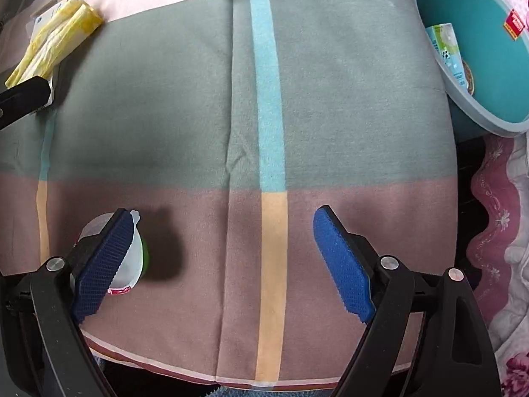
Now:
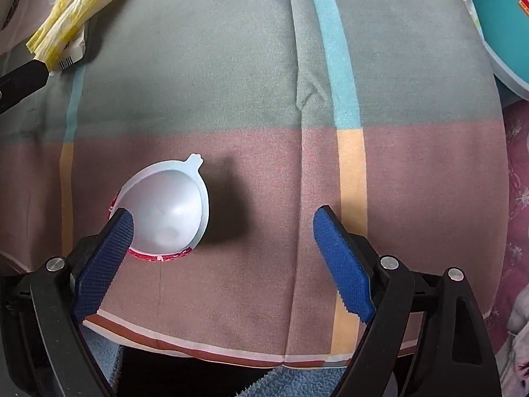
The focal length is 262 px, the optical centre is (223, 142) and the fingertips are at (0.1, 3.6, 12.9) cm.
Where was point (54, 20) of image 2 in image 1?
[28, 63]
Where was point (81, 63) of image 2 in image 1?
[51, 107]
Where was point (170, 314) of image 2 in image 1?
[124, 333]
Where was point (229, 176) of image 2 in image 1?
[165, 227]
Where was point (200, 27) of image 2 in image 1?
[150, 82]
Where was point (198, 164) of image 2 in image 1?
[137, 220]
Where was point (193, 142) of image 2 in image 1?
[138, 194]
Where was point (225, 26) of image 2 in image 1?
[171, 82]
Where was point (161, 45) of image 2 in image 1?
[117, 97]
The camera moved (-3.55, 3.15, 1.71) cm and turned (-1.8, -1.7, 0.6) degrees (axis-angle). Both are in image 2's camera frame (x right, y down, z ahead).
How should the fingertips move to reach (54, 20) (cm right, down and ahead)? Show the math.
In image 1: (28, 63)
Lens distortion: too large to triangulate
Depth ≈ 20.5 cm
Right of the camera ≈ -17.2 cm
Down from the camera ≈ -12.4 cm
Offset = (right, down, depth) − fingertips = (-17.2, -12.4, 20.5) − (0.1, 3.6, 12.9) = (-17.3, -16.0, 7.6) cm
If I closed now, would that point be between the fingertips? no
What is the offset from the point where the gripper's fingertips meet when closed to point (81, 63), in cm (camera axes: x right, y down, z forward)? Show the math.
In image 1: (51, 107)
Lens distortion: too large to triangulate
Depth ≈ 21.1 cm
Right of the camera ≈ -13.3 cm
Down from the camera ≈ -7.4 cm
Offset = (right, down, depth) − fingertips = (-13.3, -7.4, 21.1) − (0.1, 3.6, 12.9) = (-13.4, -11.0, 8.2) cm
If I closed now, would that point be between the fingertips? no
